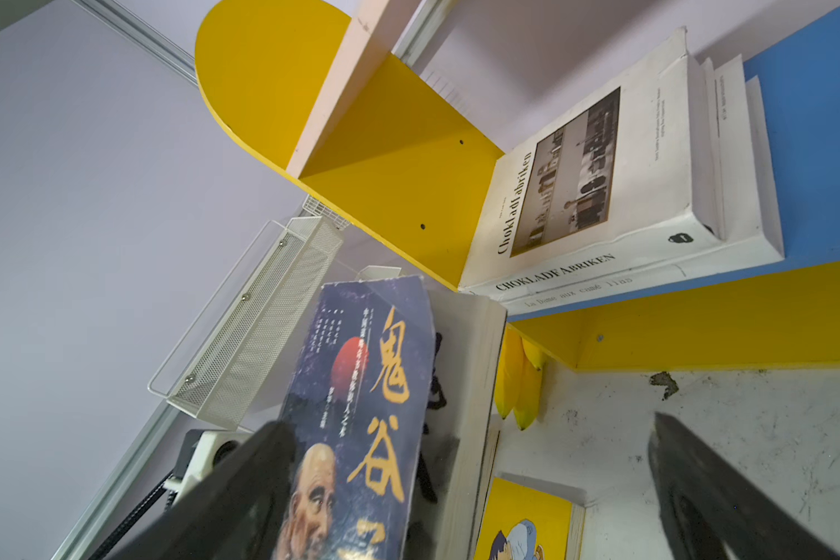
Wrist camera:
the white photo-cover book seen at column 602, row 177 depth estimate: 300 millimetres
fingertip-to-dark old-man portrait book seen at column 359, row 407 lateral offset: 61 millimetres left
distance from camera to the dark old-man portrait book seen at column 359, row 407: 211 millimetres
